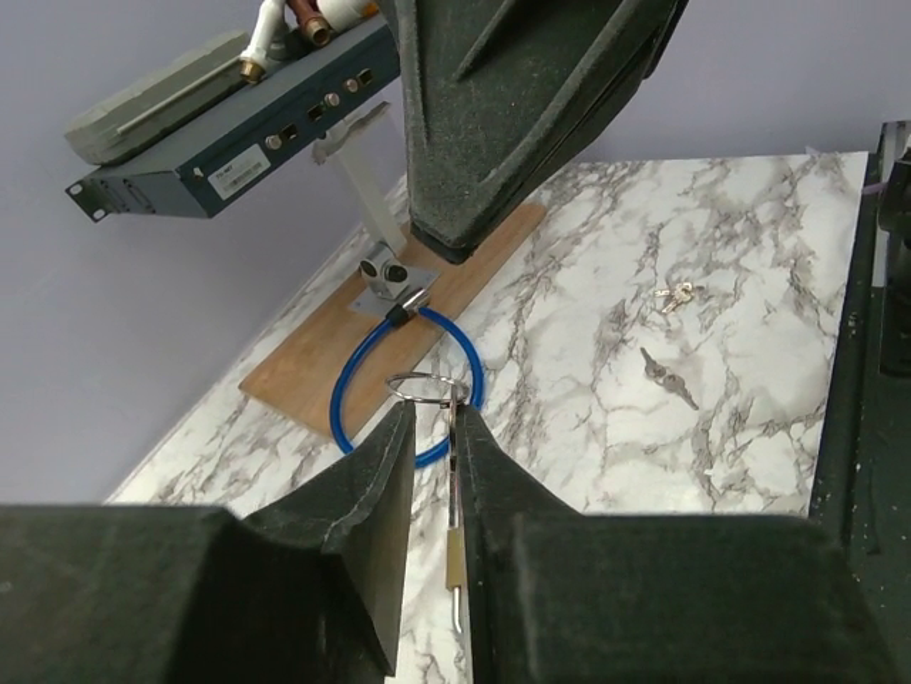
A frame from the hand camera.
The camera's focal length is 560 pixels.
- I need the approach-axis distance from the fingertips to the key at (672, 384).
- Approximately 23.2 cm.
- What lateral correction lines the TCP up with the key at (672, 384)?
- Just about 20.9 cm to the right.
